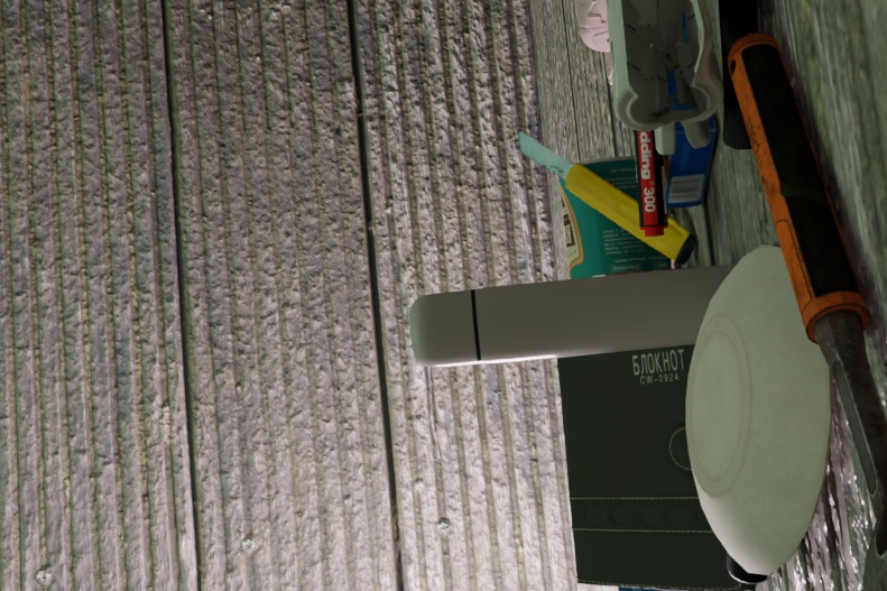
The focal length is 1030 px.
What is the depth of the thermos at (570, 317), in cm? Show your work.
Edges: (410, 333), (708, 304)
Actual size across the view ≈ 20.3 cm
Size in pixels = √((708 − 410)² + (333 − 304)²) = 299 px
Distance from the camera = focal length × actual size / size in pixels = 1030 × 20.3 / 299 = 69.9 cm
